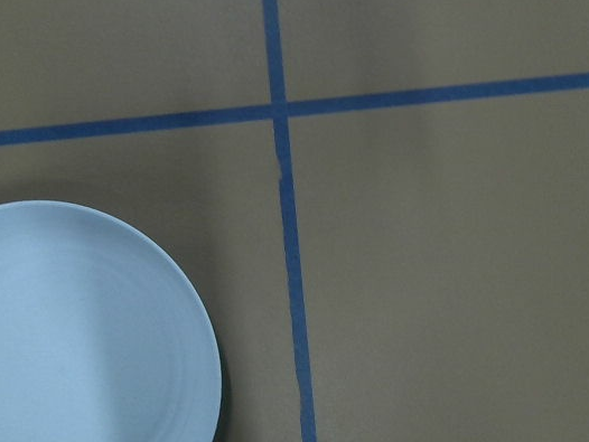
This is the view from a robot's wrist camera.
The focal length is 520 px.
Estimate how far the surface at 41,182 lies from the surface at 398,267 in the physical scene. Give it in centimeters.
About 25.1 centimetres.
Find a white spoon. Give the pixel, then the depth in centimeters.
No white spoon in view, so I can't say.
Please report the distance between the lens and the blue plate near 58,347. Give it in centimeters.
Looks like 35.3 centimetres.
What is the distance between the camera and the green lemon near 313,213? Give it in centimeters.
I can't tell, because I don't see any green lemon.
